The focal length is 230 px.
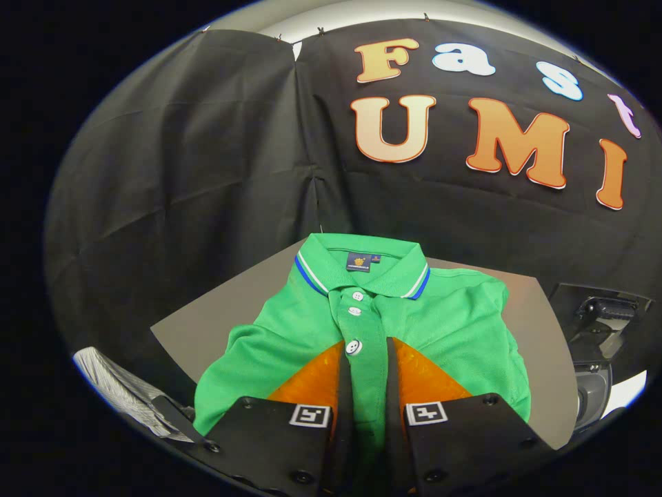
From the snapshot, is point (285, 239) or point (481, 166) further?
point (285, 239)

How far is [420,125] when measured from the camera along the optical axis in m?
0.65

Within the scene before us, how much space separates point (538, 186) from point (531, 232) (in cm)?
19.1

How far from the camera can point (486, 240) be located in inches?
26.42

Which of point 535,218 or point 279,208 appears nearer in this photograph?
point 535,218

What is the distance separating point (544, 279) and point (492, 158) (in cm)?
54.8

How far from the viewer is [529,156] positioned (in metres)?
0.46

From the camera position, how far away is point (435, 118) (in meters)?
0.60

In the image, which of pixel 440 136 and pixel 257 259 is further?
pixel 257 259

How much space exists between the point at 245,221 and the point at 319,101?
0.70 meters

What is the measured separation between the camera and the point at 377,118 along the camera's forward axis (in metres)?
0.73

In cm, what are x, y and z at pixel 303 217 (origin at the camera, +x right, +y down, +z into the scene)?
(-12.8, -15.8, 100.8)

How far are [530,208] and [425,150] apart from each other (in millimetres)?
440

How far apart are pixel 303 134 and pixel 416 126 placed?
48.3 centimetres

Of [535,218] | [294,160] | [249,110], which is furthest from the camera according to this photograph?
[294,160]

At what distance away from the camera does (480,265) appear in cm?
71.7

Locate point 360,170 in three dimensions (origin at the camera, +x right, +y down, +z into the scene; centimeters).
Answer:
(11.4, -36.9, 87.9)

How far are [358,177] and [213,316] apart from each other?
82.6 cm

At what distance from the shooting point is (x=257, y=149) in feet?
2.49

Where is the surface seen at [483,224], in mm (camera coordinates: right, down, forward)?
(527, -104, 661)

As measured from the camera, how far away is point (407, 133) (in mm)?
691

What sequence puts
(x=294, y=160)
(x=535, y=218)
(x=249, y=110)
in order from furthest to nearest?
(x=294, y=160) > (x=249, y=110) > (x=535, y=218)

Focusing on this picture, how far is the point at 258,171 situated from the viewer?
2.599ft
